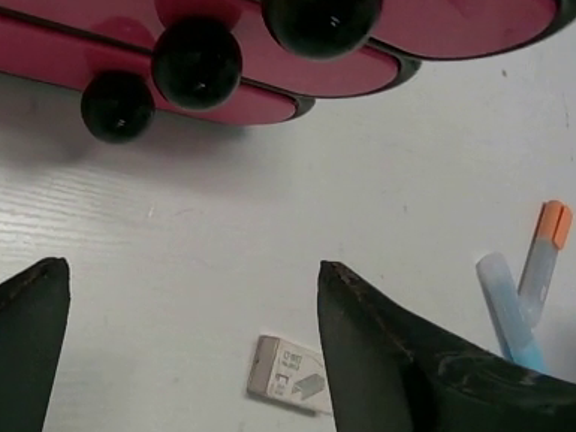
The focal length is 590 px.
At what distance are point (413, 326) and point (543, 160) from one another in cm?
50.1

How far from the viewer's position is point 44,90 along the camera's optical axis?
0.249 m

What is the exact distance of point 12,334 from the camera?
10.4 cm

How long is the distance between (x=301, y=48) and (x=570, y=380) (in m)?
0.503

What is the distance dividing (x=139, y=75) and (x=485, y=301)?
0.338 meters

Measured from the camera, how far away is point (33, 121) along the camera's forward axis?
9.63 inches

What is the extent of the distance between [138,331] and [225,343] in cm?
5.1

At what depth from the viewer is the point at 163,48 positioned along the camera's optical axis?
0.186 metres

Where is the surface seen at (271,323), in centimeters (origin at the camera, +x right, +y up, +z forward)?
(-1.0, -5.9, 32.5)

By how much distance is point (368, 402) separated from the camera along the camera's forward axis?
102 millimetres

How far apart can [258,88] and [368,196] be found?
15.7 centimetres

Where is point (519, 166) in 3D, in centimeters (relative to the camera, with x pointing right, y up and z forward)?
(19.4, 4.2, 52.4)

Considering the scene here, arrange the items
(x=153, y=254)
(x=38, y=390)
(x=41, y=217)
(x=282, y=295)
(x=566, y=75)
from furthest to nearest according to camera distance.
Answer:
1. (x=566, y=75)
2. (x=282, y=295)
3. (x=153, y=254)
4. (x=41, y=217)
5. (x=38, y=390)

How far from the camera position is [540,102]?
1.840 feet

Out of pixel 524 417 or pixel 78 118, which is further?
pixel 78 118

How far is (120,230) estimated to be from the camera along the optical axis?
10.57 inches

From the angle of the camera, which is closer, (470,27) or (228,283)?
(470,27)

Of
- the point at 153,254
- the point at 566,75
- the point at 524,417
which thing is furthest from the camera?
the point at 566,75

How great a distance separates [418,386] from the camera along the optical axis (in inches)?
3.14

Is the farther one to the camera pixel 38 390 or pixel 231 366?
pixel 231 366

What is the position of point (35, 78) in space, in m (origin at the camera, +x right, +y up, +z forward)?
(-0.106, 0.058, 0.233)

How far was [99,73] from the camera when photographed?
0.229 meters

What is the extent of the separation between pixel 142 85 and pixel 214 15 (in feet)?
0.199
